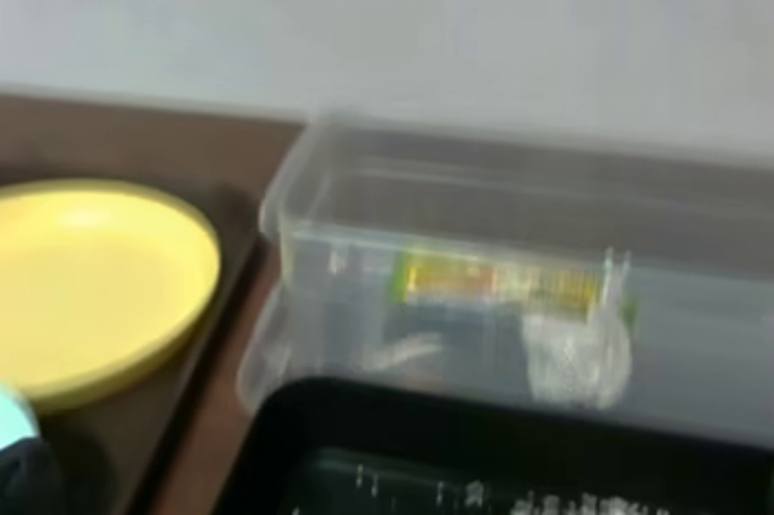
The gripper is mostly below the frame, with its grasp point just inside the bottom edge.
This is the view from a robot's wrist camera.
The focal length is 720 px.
Query: how far sideways is the plate at (40, 288) from the tool tip
(Unit: cm)
Result: left: 19.6
Query: If we only count the gripper's forward direction, how far is the plate at (40, 288) from the fingertips in cm? Just the number.
Result: 26.7
